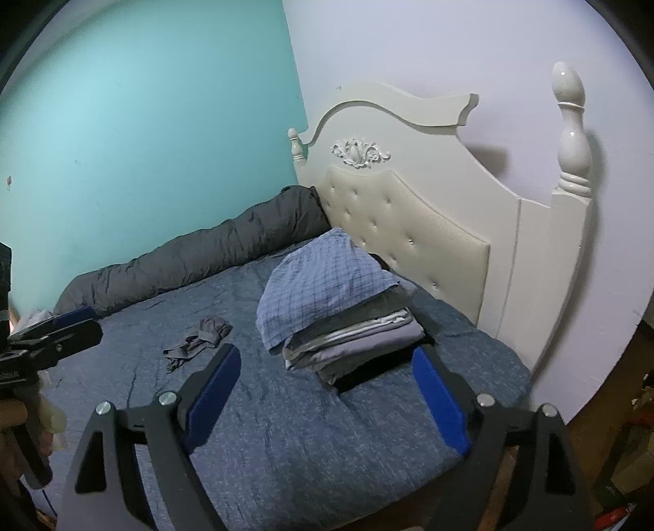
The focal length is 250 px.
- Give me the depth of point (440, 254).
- Point (440, 254) sits about 0.575 m away.
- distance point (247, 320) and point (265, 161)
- 0.890 m or so.
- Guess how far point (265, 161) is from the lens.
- I'd estimate 1.213 m.
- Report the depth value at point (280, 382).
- It's about 0.536 m away.
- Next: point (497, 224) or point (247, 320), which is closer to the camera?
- Point (497, 224) is in front.
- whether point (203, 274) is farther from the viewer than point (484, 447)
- Yes
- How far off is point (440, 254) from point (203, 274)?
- Approximately 1.005 m.
